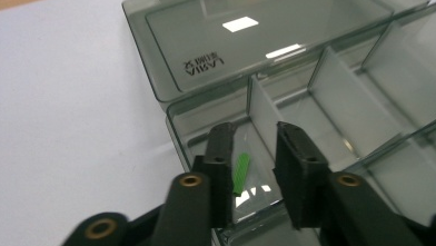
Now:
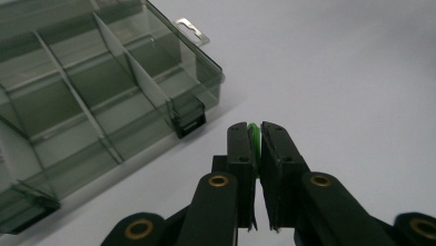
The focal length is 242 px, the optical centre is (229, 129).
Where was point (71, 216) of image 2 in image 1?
out of view
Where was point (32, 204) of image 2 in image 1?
out of view
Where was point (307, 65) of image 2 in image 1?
out of view
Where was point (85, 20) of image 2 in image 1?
[374, 30]
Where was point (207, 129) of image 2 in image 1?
out of view
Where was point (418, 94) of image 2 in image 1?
out of view
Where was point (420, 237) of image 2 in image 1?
on the gripper
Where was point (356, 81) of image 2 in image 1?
out of view
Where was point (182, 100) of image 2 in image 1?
out of view
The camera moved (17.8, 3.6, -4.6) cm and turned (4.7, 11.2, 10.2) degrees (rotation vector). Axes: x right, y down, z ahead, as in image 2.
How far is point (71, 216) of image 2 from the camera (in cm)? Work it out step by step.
Same point in image 1: out of view, so can't triangulate
Estimated depth ≈ 16.2 cm
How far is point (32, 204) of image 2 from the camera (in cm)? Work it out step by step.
Same point in image 1: out of view, so can't triangulate
Estimated depth ≈ 14.5 cm
